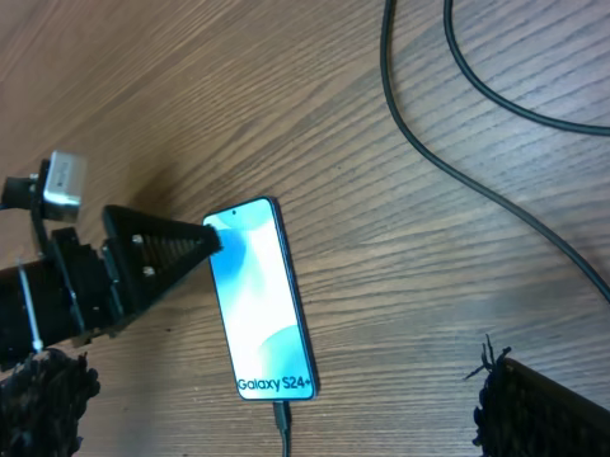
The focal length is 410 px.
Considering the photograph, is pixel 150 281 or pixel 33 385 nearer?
pixel 33 385

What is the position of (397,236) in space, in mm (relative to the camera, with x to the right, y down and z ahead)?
(62, 6, 283)

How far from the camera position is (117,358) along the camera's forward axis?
430mm

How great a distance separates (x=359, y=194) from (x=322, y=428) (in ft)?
0.597

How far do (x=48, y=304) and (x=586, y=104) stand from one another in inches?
13.04

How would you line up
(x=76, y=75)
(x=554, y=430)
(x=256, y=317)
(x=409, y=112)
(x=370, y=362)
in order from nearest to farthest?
1. (x=554, y=430)
2. (x=409, y=112)
3. (x=370, y=362)
4. (x=256, y=317)
5. (x=76, y=75)

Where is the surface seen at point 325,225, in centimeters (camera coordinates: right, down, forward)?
(1.5, -0.2, 30.7)

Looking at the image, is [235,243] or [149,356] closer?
[235,243]

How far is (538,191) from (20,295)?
1.022ft

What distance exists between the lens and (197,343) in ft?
1.228

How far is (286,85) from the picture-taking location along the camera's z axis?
31.7cm

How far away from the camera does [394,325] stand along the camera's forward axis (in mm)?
287

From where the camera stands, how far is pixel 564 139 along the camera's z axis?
0.236 meters

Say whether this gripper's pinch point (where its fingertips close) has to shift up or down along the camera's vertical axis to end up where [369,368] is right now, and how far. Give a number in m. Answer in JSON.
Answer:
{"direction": "down", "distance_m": 0.066}

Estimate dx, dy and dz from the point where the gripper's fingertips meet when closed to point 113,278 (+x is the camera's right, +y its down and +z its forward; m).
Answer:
(-0.111, -0.004, 0.149)

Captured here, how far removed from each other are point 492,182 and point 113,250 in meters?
0.231

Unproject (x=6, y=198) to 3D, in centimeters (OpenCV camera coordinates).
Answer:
(-21.2, -2.1, 28.2)

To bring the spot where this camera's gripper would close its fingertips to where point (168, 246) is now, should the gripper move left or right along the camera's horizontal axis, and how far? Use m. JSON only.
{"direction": "left", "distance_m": 0.088}

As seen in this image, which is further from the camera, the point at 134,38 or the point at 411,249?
the point at 134,38

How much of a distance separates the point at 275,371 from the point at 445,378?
12.7 centimetres

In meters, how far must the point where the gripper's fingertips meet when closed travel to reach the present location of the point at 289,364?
0.235

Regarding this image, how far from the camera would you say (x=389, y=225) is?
0.935 feet

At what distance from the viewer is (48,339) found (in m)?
0.248

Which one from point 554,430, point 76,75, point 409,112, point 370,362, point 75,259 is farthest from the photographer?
point 76,75

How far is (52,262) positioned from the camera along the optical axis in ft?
0.840

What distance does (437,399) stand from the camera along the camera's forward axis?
0.907 feet

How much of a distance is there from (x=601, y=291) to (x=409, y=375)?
0.124m
